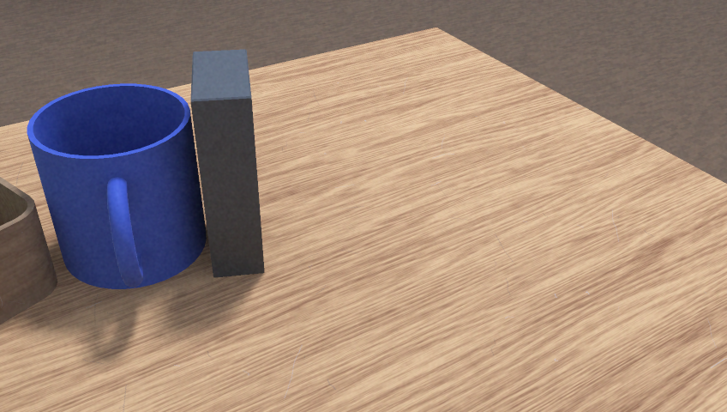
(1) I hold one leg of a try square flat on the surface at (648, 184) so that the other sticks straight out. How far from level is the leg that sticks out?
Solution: about 90 deg
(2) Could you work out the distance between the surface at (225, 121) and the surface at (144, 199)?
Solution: about 0.065 m
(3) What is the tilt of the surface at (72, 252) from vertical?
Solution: about 0 deg
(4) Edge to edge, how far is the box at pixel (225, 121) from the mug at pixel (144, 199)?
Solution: about 0.004 m
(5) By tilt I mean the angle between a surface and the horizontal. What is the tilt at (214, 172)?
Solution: about 90 deg
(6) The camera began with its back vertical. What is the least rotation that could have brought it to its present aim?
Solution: about 35 deg
